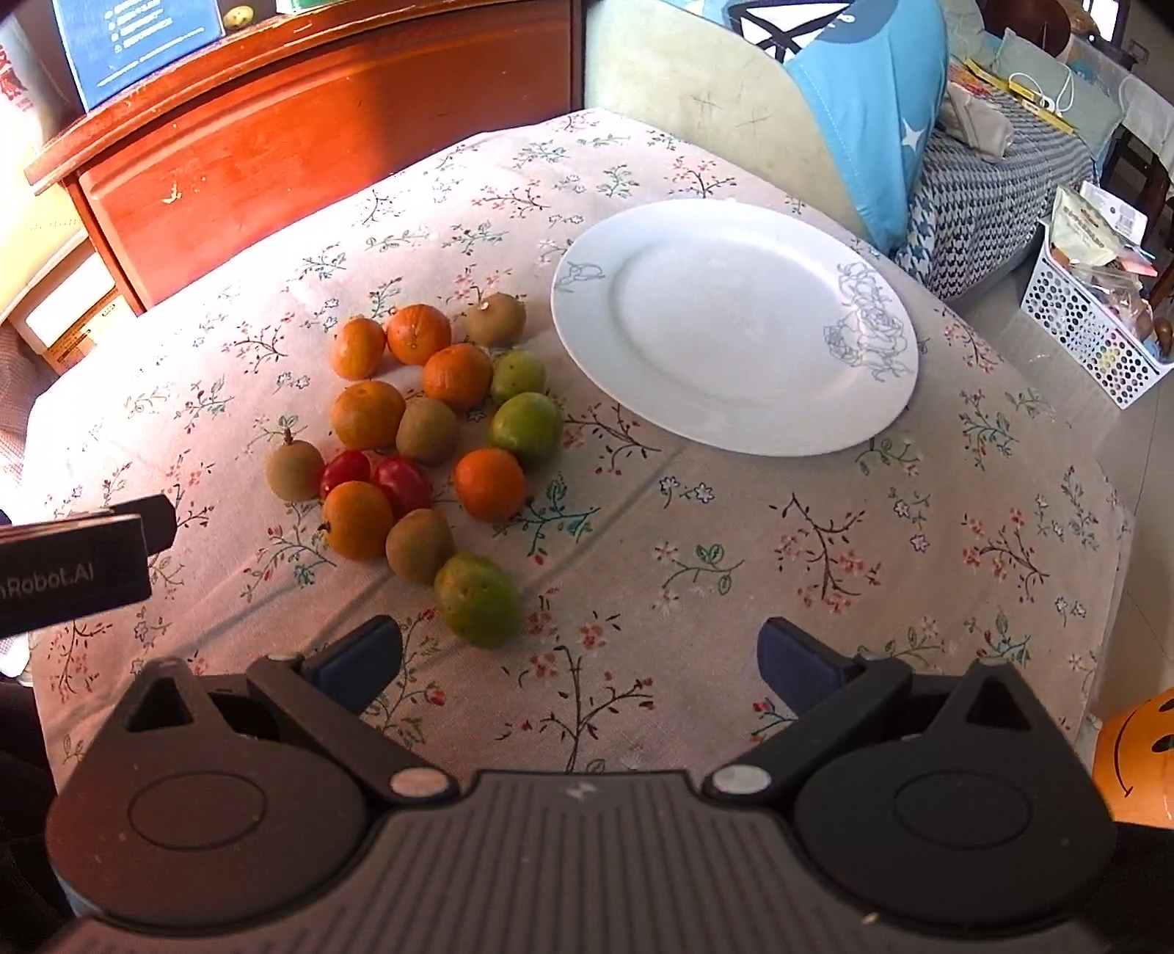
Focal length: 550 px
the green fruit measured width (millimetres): 35
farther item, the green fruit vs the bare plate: bare plate
